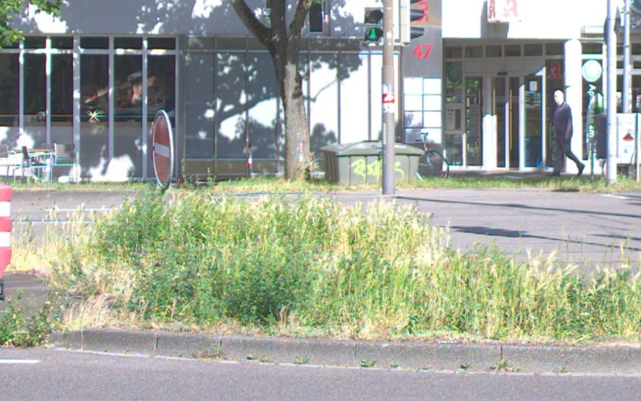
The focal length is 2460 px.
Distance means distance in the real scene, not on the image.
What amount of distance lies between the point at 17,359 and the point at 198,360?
99 cm

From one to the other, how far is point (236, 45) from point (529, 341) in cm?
3756

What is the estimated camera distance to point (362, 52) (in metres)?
51.4

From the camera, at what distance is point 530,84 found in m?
54.9

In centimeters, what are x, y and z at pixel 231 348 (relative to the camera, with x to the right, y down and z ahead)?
(-49, 80, 1340)

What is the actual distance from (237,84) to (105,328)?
36394 mm

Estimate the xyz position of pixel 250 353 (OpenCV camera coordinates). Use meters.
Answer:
(-0.38, 0.82, 13.36)

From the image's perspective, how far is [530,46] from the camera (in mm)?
54914

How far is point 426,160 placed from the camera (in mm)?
44832

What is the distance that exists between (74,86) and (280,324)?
36.5 metres

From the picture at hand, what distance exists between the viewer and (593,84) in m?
53.2

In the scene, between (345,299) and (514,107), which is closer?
(345,299)

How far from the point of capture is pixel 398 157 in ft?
147

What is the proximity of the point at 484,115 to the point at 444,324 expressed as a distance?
4218 centimetres

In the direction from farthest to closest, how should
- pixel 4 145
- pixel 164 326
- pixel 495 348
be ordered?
pixel 4 145, pixel 164 326, pixel 495 348

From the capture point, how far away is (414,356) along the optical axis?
1307 cm

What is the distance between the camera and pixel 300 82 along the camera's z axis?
150 feet

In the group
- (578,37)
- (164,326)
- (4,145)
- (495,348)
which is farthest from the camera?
(578,37)

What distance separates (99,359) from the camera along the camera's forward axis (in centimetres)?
1353

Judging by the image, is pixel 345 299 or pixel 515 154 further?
pixel 515 154

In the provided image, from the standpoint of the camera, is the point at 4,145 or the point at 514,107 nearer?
the point at 4,145

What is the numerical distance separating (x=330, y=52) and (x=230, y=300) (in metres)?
37.3

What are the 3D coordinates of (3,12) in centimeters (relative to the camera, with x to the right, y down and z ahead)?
(-471, -277, 3639)
